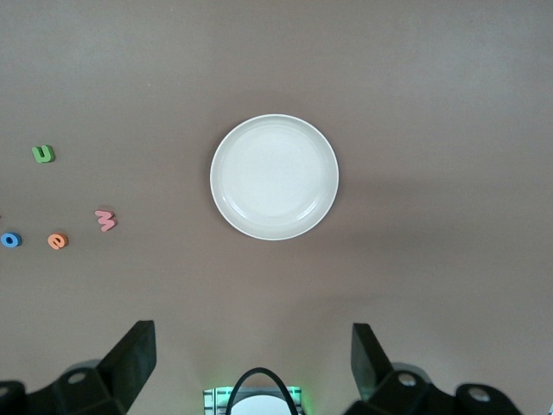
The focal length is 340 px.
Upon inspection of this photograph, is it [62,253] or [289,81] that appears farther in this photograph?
[62,253]

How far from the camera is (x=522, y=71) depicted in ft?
1.68

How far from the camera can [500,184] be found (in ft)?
1.86

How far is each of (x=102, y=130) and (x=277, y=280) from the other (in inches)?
14.67

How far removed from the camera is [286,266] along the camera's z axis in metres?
0.59

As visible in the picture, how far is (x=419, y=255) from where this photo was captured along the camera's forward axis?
0.60 metres

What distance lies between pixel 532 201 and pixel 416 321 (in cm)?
29.9

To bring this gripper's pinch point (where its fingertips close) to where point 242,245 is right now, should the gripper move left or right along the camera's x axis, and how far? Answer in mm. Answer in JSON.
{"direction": "left", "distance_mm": 51}

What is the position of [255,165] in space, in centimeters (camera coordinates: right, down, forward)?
(-3.7, -6.8, 52.7)

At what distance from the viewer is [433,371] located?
2.246 feet

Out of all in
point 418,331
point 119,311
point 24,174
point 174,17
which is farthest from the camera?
point 418,331

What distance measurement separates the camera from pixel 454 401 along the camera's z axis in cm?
9.9

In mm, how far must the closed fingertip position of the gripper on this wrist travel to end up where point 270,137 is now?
389

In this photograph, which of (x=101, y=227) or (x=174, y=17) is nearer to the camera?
(x=174, y=17)

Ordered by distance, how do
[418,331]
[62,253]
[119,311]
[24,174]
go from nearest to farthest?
[24,174]
[62,253]
[119,311]
[418,331]

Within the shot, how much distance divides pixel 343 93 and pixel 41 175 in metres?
0.48

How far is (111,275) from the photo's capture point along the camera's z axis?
57.3 cm

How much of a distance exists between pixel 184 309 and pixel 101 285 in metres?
0.15

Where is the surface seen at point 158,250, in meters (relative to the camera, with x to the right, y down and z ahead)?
(-0.203, 0.070, 0.565)

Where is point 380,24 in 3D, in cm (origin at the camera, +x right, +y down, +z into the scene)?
(14.8, -26.7, 48.0)

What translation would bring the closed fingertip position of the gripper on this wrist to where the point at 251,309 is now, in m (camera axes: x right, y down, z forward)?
(-0.038, 0.125, 0.448)

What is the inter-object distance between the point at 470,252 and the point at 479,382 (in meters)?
0.31

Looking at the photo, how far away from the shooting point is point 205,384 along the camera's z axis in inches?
25.98

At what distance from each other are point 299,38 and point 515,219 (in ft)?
1.59

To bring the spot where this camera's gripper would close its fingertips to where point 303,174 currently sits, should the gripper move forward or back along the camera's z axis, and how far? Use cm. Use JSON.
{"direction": "forward", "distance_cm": 37.3}

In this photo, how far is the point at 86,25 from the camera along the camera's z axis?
0.46 meters

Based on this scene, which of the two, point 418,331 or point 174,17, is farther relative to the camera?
point 418,331
